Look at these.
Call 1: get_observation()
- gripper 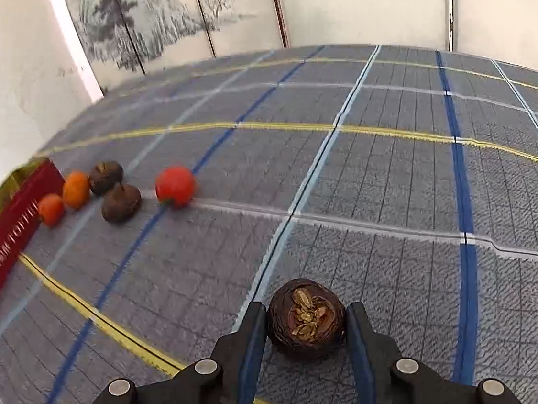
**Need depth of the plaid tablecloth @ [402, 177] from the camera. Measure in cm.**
19.0 cm

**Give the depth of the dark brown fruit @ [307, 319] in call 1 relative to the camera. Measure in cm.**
10.4 cm

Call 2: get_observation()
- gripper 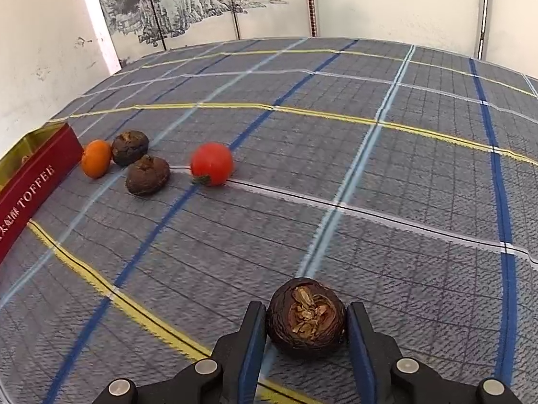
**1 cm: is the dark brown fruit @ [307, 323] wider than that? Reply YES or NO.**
YES

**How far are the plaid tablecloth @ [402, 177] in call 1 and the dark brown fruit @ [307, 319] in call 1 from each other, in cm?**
12.9 cm

